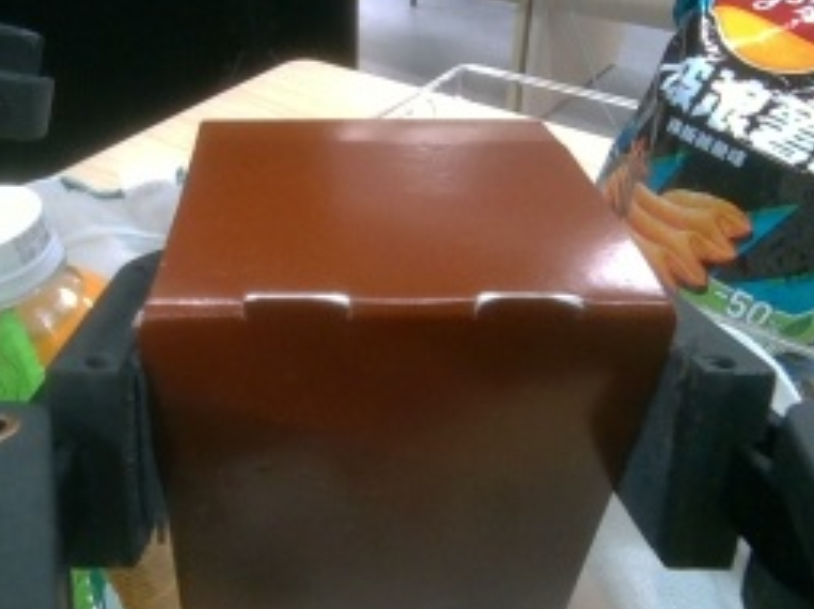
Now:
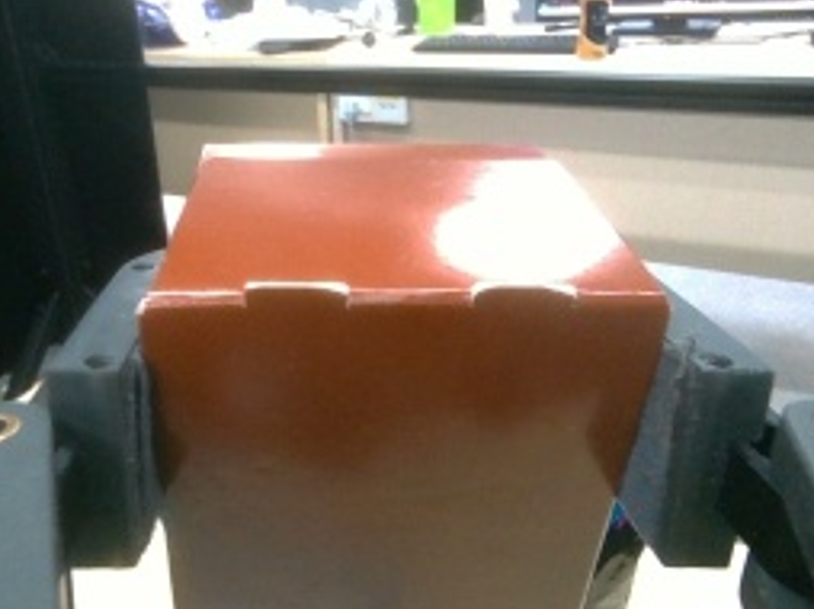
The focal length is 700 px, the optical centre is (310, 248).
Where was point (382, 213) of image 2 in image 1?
moved
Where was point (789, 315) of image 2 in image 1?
out of view
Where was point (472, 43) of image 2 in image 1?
out of view
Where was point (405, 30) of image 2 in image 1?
out of view
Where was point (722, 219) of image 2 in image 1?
out of view
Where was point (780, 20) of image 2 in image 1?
out of view
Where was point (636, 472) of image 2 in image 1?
on the gripper
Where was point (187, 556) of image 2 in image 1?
on the gripper
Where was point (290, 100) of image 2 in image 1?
out of view
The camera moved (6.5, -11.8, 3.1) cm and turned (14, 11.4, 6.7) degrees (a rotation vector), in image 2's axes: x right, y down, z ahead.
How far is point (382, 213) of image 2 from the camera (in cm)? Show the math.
Same point in image 1: it moved, so can't triangulate
Depth: about 8.9 cm
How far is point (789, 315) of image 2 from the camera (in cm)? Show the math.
Same point in image 1: out of view, so can't triangulate
Depth: about 185.8 cm
